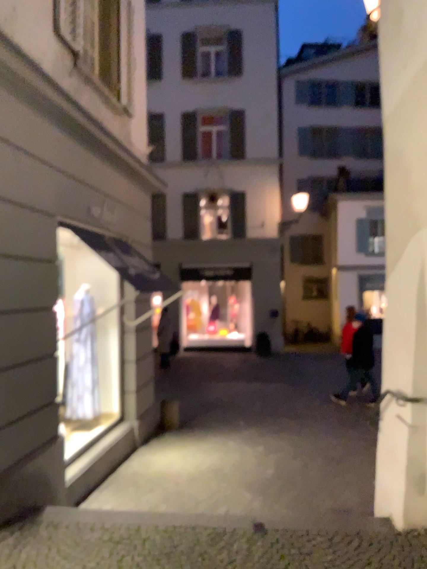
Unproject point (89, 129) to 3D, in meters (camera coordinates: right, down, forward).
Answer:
(-1.23, -1.48, 4.75)

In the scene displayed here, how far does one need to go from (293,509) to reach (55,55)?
188 inches

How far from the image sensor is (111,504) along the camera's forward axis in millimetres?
4707

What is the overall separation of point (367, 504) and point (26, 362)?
2993 millimetres

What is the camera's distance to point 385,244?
12.1 ft

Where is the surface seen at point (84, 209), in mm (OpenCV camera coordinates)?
(-1300, -705, 4871)

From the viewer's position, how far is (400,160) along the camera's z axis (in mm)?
3422

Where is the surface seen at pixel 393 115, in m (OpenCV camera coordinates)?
(1.32, -1.19, 3.49)

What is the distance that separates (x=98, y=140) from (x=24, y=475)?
3245 millimetres

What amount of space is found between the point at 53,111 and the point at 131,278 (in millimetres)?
1664

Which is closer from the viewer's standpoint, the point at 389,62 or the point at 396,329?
the point at 396,329

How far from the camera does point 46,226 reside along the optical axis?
162 inches

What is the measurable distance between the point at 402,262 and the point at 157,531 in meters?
2.51

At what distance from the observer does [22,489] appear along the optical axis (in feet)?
12.0

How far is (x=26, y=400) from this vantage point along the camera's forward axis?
3709mm

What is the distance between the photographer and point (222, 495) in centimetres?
479

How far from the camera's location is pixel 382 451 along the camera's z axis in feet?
10.9

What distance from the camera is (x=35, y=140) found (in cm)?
389

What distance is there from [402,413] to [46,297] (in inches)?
114
